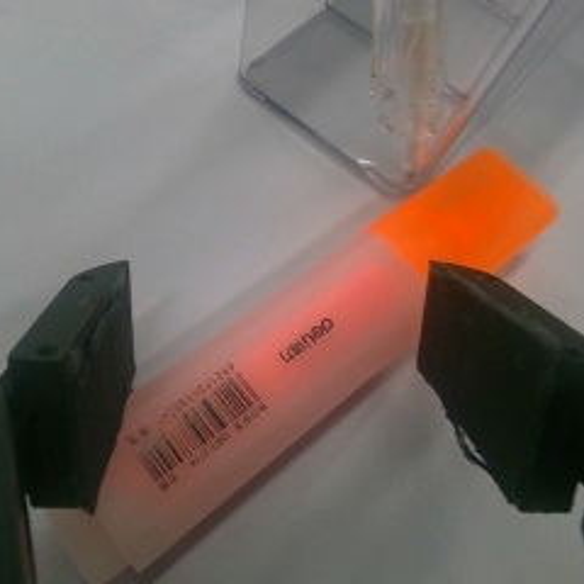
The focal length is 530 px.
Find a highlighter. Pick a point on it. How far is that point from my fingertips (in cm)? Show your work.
Where the fingertips would meet: pixel (270, 301), depth: about 11.2 cm
Highlighter: pixel (222, 412), depth: about 9.3 cm
Forward = object depth - fingertip depth = 9.3 - 11.2 = -1.9 cm
Right of the fingertips: about -1.0 cm
Down from the fingertips: about 1.9 cm
Straight-line distance = sqrt(forward^2 + right^2 + down^2) = sqrt((-1.9)^2 + (-1.0)^2 + 1.9^2) = 2.9 cm
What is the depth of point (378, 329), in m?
0.10
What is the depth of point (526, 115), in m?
0.15
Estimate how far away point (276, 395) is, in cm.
9.5
